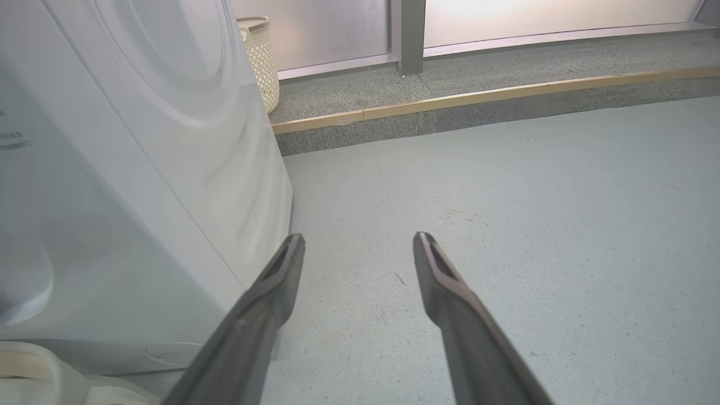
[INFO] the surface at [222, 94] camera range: 404 mm
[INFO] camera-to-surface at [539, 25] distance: 1062 mm
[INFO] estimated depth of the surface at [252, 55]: 771 mm
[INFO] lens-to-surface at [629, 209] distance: 635 mm
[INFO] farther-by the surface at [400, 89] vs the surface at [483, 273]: 400 mm
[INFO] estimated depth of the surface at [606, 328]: 459 mm
